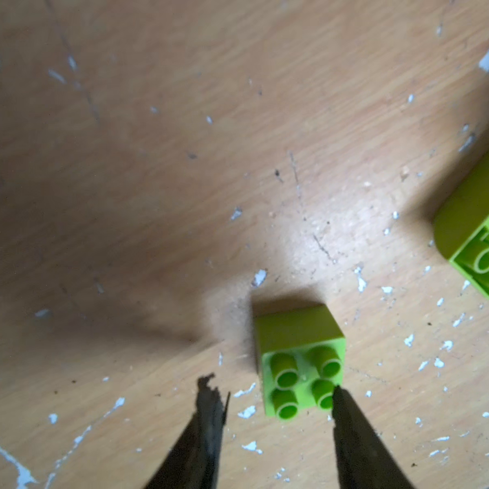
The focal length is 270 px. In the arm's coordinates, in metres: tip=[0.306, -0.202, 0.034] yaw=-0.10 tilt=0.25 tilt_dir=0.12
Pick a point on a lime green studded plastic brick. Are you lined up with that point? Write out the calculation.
Lime green studded plastic brick: at (300, 338)
Going straight down, the gripper lands at: (269, 389)
Gap right in the picture ≈ 0.011 m
Gap up in the picture ≈ 0.017 m
Picture right, in the arm's axes = (cos(yaw), sin(yaw)) = (cos(-0.10), sin(-0.10)) = (0.995, -0.100)
Picture up, in the arm's axes = (-sin(yaw), cos(yaw)) = (0.100, 0.995)
Move = gap right * picture right + gap up * picture up = 0.011 * (0.995, -0.100) + 0.017 * (0.100, 0.995) = (0.013, 0.016) m
Goal = tip + move = (0.306, -0.202) + (0.013, 0.016) = (0.319, -0.186) m
Distance to move = sqrt(0.013^2 + 0.016^2) = 0.021 m
Lined up (within 0.02 m)? 0.021 >= 0.02, so no
